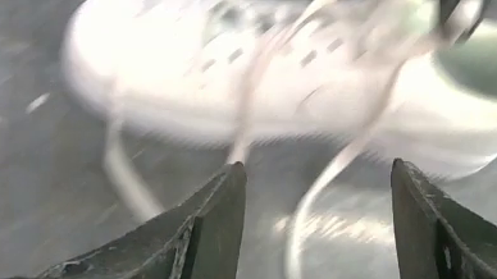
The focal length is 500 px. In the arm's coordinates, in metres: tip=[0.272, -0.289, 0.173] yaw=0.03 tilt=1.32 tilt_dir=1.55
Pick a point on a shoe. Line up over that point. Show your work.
Shoe: at (317, 77)
Going straight down, the gripper lands at: (263, 259)
Offset right in the picture ≈ 0.016 m
Offset up in the picture ≈ 0.080 m
Picture right, in the arm's axes = (cos(yaw), sin(yaw)) = (cos(0.03), sin(0.03)) = (1.000, 0.030)
Picture up, in the arm's axes = (-sin(yaw), cos(yaw)) = (-0.030, 1.000)
Move = offset right × picture right + offset up × picture up = 0.016 × (1.000, 0.030) + 0.080 × (-0.030, 1.000) = (0.014, 0.080) m
Goal = tip + move = (0.272, -0.289) + (0.014, 0.080) = (0.286, -0.209) m
Distance to move = √(0.014² + 0.080²) = 0.081 m
Lined up before moving (within 0.02 m)? 0.081 ≥ 0.02, so no
